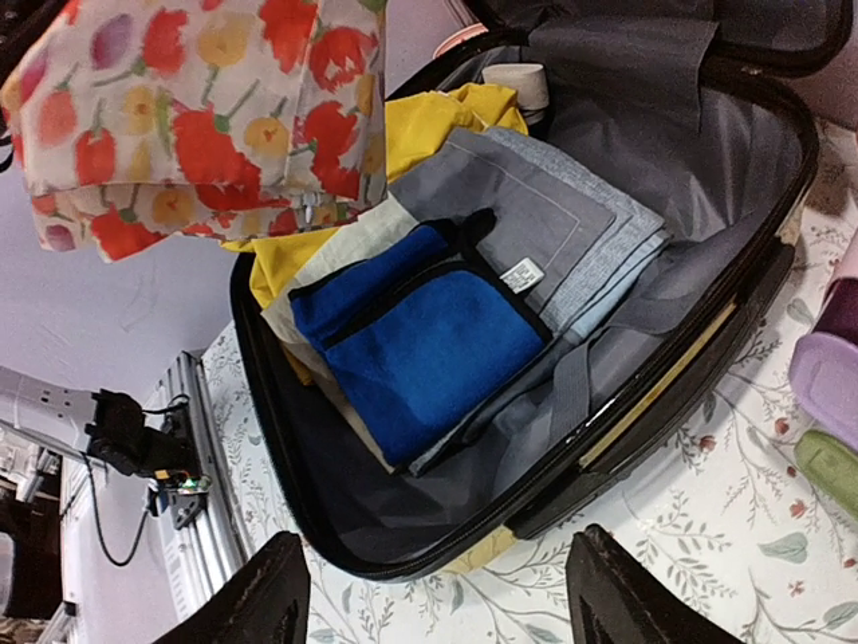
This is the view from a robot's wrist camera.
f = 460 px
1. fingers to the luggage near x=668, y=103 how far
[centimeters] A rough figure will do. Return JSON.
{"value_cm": 36}
